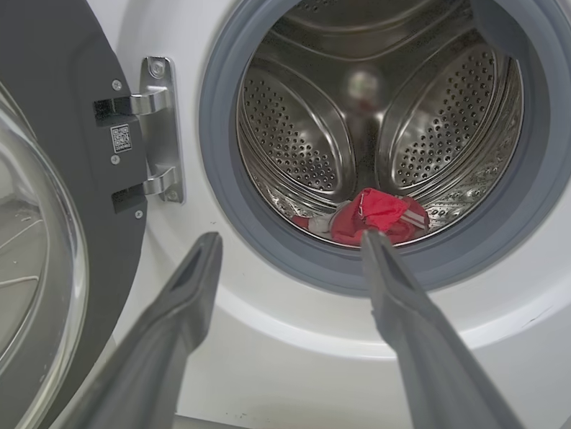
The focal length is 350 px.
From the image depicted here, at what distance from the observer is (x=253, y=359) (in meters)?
0.458

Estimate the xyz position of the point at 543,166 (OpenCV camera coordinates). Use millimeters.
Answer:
(229, -43, 302)

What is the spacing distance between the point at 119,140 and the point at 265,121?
45.8 cm

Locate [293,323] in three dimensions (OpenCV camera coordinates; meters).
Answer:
(0.010, 0.136, 0.439)

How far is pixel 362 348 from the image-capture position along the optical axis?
0.428m

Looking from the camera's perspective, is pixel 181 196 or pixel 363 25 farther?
pixel 363 25

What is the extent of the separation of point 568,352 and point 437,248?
18.3cm

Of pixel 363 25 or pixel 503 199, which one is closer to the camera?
pixel 503 199

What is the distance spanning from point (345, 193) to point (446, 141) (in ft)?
0.732

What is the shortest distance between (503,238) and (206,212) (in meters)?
0.306

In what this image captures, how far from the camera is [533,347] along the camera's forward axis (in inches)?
14.68

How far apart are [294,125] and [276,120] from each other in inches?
1.43

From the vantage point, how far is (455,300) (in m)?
0.385

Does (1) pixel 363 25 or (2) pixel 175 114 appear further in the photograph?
(1) pixel 363 25

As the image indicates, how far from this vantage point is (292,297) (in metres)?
0.424

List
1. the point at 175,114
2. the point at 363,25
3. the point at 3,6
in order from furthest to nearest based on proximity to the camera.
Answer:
1. the point at 363,25
2. the point at 175,114
3. the point at 3,6

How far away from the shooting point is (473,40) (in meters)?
0.603

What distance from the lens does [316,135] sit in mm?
713

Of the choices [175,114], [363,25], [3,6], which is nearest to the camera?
[3,6]

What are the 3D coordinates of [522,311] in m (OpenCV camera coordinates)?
(0.255, 0.104, 0.366)

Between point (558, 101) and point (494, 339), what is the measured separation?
25.3cm

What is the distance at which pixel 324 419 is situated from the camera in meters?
0.498

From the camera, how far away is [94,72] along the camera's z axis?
0.845ft
